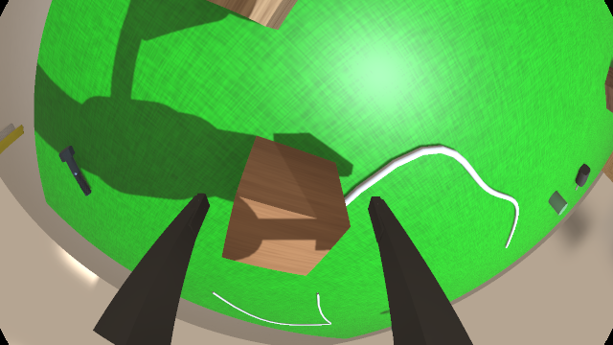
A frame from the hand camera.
Give the depth of the spot at (223, 157) relative to the camera. (Unit: cm) Round it. Just the number. 13
Give the depth of the bolt @ (75, 169) relative to the camera. (Unit: cm) Round it. Just the number. 12
Give the depth of the spot at (196, 290) relative to the camera. (Unit: cm) Round it. Just the number. 27
Give the depth of the block @ (285, 210) relative to the camera. (Unit: cm) Round it. Just the number. 9
Give the depth of the spot at (306, 124) relative to the camera. (Unit: cm) Round it. Just the number. 12
Give the depth of the spot at (106, 110) relative to the camera. (Unit: cm) Round it. Just the number. 10
At what distance from the camera does the spot at (142, 232) appear? (Unit: cm) Round it. Just the number. 19
